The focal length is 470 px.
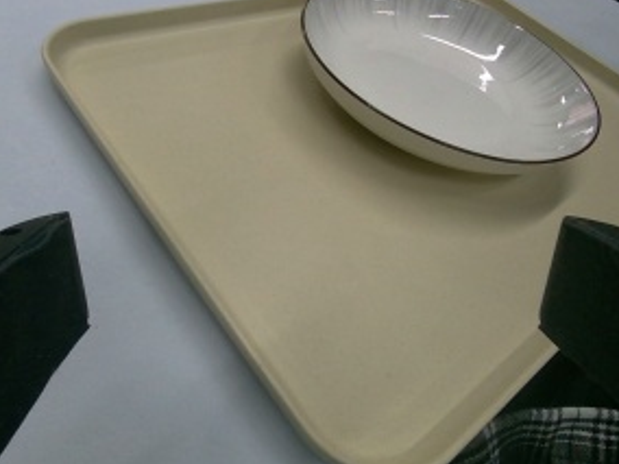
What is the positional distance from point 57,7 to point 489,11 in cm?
28.3

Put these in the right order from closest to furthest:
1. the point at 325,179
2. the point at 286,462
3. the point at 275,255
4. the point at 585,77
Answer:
1. the point at 286,462
2. the point at 275,255
3. the point at 325,179
4. the point at 585,77

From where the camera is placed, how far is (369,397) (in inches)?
6.69

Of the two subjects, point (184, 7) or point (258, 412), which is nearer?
point (258, 412)

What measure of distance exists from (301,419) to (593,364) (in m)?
0.091

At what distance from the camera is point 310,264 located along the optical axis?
201mm

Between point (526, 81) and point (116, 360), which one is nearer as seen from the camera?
point (116, 360)

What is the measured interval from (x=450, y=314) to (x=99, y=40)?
229 millimetres

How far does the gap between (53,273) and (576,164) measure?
1.027 ft

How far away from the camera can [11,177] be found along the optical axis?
0.615ft

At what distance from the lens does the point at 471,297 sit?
0.214 metres

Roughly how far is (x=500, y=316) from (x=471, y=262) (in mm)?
29

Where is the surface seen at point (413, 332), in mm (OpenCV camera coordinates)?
(42, 41, 193)

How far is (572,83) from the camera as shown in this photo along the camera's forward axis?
0.305 m

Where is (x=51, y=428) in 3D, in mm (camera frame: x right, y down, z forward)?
(-78, 59, 135)

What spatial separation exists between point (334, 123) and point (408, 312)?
0.120 m

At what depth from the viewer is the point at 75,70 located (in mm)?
236

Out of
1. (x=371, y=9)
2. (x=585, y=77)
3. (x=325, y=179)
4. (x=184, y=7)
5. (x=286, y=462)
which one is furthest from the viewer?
(x=585, y=77)

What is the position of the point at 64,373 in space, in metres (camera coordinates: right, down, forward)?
(-0.079, 0.046, 0.146)

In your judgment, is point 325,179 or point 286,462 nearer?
point 286,462

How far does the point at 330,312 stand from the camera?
0.618ft

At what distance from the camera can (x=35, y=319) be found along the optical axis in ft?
0.242

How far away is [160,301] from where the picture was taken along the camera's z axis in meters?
0.172
